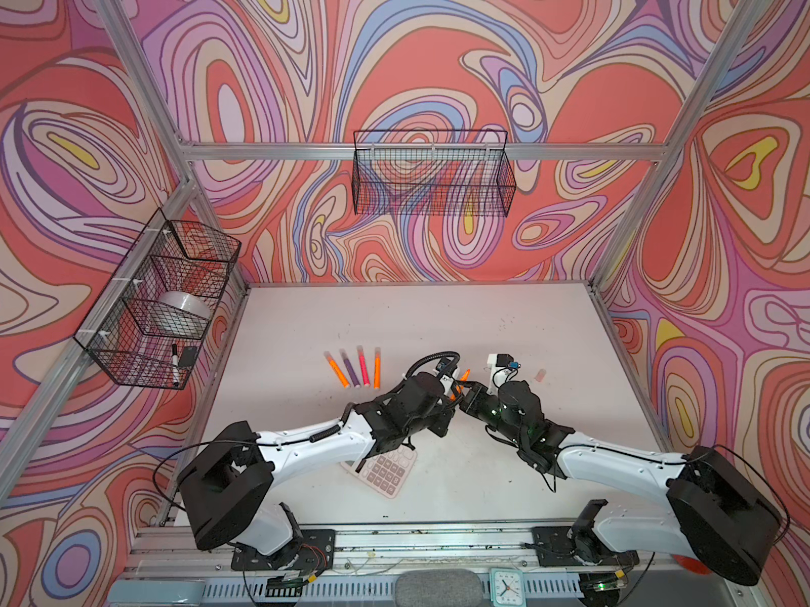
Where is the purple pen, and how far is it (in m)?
(342, 353), 1.055 m
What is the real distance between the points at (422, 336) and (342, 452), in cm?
59.1
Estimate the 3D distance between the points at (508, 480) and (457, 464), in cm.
11.7
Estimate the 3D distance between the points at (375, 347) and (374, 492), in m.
0.394
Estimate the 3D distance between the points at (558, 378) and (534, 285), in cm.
38.0
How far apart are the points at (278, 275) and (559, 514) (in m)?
1.042
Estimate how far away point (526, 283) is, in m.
1.284
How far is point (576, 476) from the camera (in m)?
0.597
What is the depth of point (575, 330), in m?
1.124
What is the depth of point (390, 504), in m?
0.805
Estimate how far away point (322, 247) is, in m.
1.174
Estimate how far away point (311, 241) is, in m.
1.154
